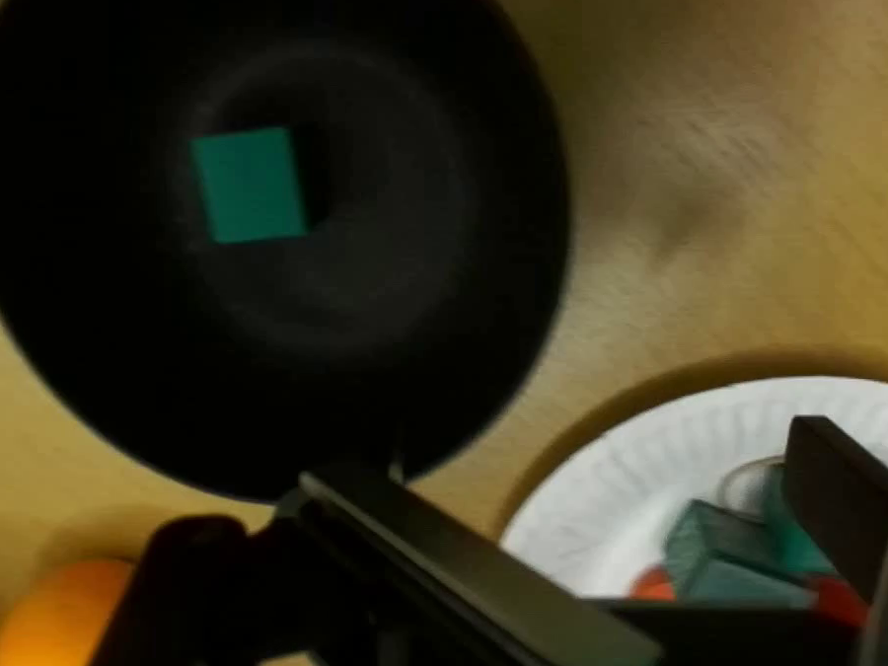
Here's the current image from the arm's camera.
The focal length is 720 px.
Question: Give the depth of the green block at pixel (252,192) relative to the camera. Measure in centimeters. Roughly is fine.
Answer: approximately 23 centimeters

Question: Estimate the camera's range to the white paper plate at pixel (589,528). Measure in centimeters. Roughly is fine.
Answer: approximately 28 centimeters

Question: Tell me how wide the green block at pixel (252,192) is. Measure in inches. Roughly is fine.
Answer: approximately 1 inch

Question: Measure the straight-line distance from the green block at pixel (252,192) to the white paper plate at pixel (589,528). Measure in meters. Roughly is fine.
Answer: approximately 0.18 meters

